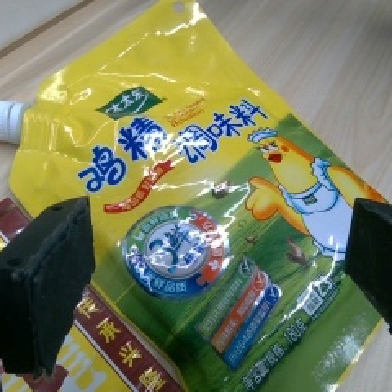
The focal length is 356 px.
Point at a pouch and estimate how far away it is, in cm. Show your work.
Position in the image: (195, 187)
Opposite edges: (68, 67), (352, 365)
Apparent size = √((352 − 68)² + (365 − 67)²) = 412 px
Actual size ≈ 20.1 cm
Distance from the camera = focal length × actual size ÷ apparent size = 356 × 20.1 ÷ 412 = 17.4 cm
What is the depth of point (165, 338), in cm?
13.2
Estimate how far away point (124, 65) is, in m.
0.21
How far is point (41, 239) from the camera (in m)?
0.07
